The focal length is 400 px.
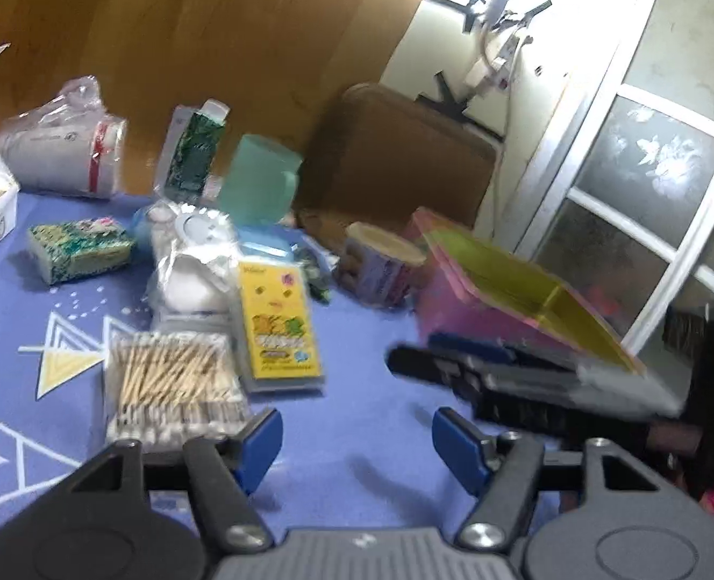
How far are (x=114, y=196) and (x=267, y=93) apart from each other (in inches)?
9.32

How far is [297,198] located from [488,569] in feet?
1.806

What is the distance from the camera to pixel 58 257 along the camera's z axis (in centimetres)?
19.9

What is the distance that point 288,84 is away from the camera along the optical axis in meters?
0.480

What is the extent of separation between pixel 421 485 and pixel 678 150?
76.0 cm

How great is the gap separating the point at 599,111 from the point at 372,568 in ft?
2.993

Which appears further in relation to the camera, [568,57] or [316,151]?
[568,57]

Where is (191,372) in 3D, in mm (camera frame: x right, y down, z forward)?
(-77, 37, 172)

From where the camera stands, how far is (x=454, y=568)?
0.156ft

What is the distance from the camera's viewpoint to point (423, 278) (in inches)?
16.35

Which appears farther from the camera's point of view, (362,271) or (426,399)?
(362,271)

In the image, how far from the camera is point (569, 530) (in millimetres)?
52

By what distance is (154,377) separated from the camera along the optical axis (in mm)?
159

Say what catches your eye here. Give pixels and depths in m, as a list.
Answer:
- blue patterned cloth (354,384): 0.260 m

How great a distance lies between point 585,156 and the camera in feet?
2.311

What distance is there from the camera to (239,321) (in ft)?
0.732

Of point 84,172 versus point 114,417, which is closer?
point 114,417

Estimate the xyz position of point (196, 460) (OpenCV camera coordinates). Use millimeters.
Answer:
(-38, 39, 83)
